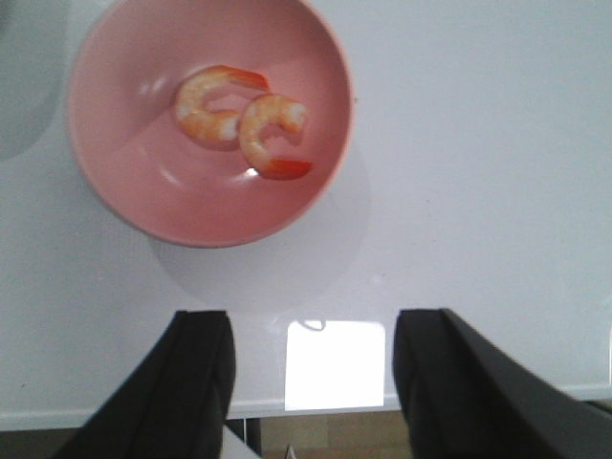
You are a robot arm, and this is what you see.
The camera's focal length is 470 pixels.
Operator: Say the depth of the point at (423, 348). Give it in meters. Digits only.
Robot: 0.100
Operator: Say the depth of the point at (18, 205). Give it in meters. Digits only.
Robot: 0.276
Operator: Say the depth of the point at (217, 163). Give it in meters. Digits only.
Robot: 0.280
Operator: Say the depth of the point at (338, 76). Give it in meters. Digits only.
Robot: 0.243
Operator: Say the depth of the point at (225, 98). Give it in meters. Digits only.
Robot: 0.281
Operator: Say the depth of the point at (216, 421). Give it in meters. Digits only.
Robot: 0.095
